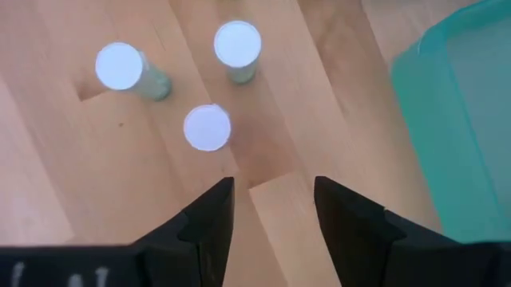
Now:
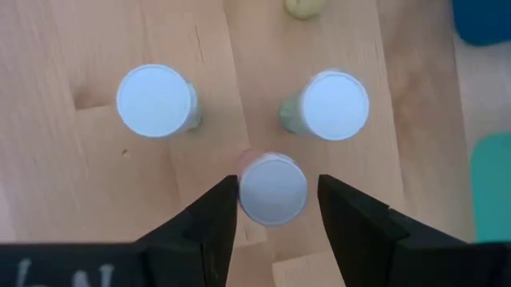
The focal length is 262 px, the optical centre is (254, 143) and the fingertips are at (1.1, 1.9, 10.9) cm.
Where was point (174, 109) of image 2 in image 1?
[132, 70]
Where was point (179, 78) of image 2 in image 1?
[132, 49]
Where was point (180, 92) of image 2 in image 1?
[135, 58]
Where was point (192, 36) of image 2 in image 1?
[152, 30]
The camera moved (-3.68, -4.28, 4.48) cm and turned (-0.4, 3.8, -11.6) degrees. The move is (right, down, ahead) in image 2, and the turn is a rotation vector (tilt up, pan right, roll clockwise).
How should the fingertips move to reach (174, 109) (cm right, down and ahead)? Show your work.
Match in image 1: (132, 70)
Lens distortion: small
Without the rotation = (132, 70) rotated by (0.4, -3.8, 11.6) degrees = (128, 40)
Shift in y = 40 − 109 = -69 px
Pixels from centre = 40 − 143 = -103 px
Depth = (focal length × move down − pixels from centre × move ahead) / shift = (262 × (-4.28) − (-103) × 4.48) / (-69) = (-1121.36 − (-461.44)) / (-69) = -659.92 / (-69) = 9.6 cm
Right of the camera = (x − centre x) × depth / focal length = (174 − 254) × 9.6 / 262 = -2.9 cm
Down from the camera = (y − centre y) × depth / focal length = (109 − 143) × 9.6 / 262 = -1.2 cm
From the fingertips = (right, down, depth) − fingertips = (-2.9, -1.2, 9.6) − (1.1, 1.9, 10.9) = (-4.0, -3.1, -1.3) cm
If I closed now, would that point be between the fingertips? no
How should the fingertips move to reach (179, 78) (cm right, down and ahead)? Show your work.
Match in image 1: (132, 49)
Lens distortion: small
Without the rotation = (132, 49) rotated by (0.4, -3.8, 11.6) degrees = (133, 19)
Shift in y = 19 − 78 = -59 px
Pixels from centre = 19 − 143 = -124 px
Depth = (focal length × move down − pixels from centre × move ahead) / shift = (262 × (-4.28) − (-124) × 4.48) / (-59) = (-1121.36 − (-555.52)) / (-59) = -565.84 / (-59) = 9.6 cm
Right of the camera = (x − centre x) × depth / focal length = (179 − 254) × 9.6 / 262 = -2.7 cm
Down from the camera = (y − centre y) × depth / focal length = (78 − 143) × 9.6 / 262 = -2.4 cm
From the fingertips = (right, down, depth) − fingertips = (-2.7, -2.4, 9.6) − (1.1, 1.9, 10.9) = (-3.8, -4.3, -1.3) cm
If I closed now, would that point be between the fingertips? no
